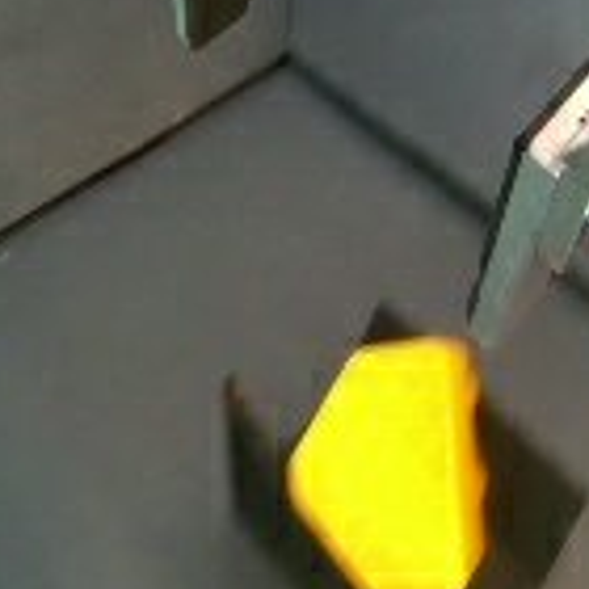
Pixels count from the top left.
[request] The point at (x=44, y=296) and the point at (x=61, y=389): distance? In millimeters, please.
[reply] About 56 millimeters
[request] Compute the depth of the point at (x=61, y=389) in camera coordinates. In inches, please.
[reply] About 14.0 inches
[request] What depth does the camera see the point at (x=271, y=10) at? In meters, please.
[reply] About 0.516 meters
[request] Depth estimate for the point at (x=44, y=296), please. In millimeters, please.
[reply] About 390 millimeters
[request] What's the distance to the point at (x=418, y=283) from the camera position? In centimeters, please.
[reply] About 40.1 centimeters
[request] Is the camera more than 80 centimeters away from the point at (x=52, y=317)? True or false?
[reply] False
